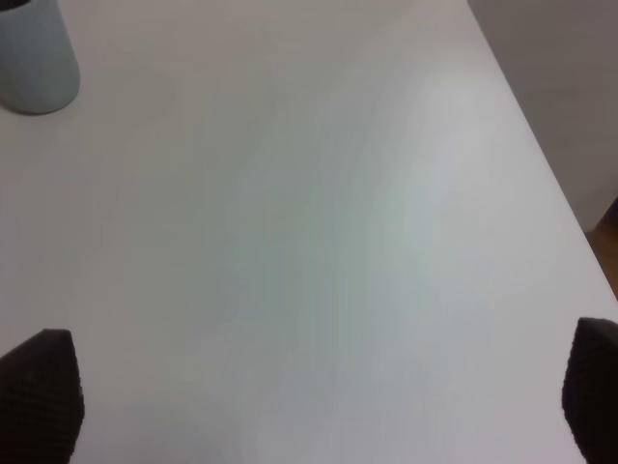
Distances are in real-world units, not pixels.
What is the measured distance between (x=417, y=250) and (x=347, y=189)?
0.217 ft

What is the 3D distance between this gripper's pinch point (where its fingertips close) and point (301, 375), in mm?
197

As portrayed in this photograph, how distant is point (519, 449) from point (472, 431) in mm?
24

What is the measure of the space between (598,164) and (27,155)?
0.671m

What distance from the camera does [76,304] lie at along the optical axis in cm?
33.1

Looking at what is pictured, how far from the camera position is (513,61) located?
61.9 centimetres

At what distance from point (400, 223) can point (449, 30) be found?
23.9cm

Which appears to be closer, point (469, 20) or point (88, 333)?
point (88, 333)

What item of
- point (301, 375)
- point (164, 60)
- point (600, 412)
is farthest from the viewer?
point (164, 60)

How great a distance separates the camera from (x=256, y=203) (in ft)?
1.268

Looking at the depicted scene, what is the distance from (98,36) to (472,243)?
0.354 meters

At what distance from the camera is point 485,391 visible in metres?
0.311

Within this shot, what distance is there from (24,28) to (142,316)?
0.666 feet

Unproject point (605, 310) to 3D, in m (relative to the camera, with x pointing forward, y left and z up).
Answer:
(0.347, -0.177, -0.044)

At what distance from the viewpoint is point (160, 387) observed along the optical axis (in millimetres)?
303

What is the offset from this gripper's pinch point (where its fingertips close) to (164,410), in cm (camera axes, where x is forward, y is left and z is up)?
(17.6, 7.6, -5.7)

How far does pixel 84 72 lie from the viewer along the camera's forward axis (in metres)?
0.462

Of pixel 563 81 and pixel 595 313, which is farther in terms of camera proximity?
pixel 563 81

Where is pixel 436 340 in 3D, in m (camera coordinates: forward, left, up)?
(0.329, -0.073, -0.059)

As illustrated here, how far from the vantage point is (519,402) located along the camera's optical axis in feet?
1.012

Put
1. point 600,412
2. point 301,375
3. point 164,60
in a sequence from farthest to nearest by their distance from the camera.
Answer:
point 164,60, point 301,375, point 600,412

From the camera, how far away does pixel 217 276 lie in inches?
13.69

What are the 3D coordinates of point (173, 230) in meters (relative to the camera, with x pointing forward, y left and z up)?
(0.368, 0.084, 0.003)

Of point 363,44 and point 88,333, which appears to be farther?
point 363,44

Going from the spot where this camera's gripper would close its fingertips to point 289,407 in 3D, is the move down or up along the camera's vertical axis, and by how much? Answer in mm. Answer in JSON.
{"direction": "down", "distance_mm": 57}

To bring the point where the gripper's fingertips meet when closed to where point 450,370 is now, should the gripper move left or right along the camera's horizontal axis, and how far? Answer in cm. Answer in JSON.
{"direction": "right", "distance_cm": 7.3}

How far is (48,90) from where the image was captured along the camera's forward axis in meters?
0.415
